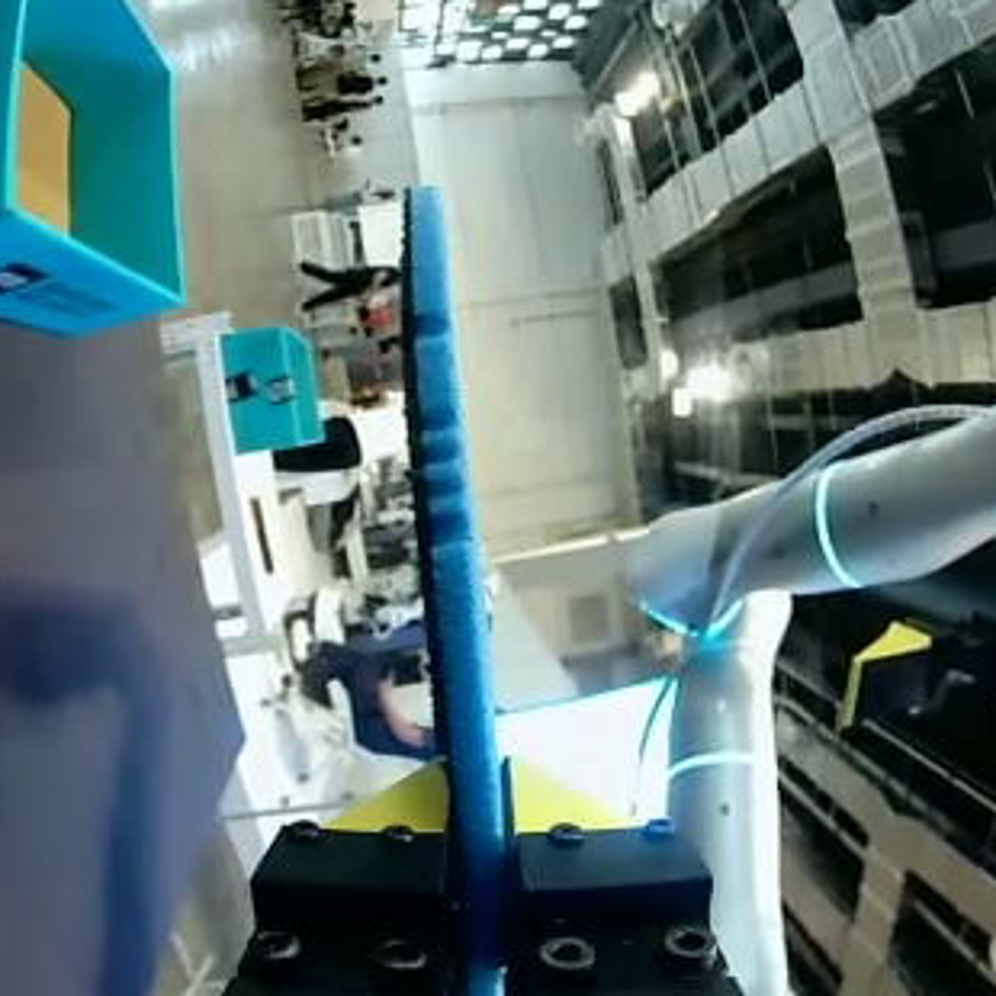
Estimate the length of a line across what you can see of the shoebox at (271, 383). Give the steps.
Actual span ≈ 27.8 cm
Edge pixels: (264, 330), (281, 448)
Apparent span = sqrt((281 - 264)^2 + (448 - 330)^2) = 119 px
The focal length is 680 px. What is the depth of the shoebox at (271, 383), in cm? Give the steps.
Distance = focal length * actual span / apparent span = 680 * 27.8 / 119 = 158.9 cm
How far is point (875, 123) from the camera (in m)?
4.885
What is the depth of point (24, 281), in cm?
40.9
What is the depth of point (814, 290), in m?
6.529
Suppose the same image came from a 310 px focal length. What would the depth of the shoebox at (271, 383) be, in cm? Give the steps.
Distance = focal length * actual span / apparent span = 310 * 27.8 / 119 = 72.4 cm
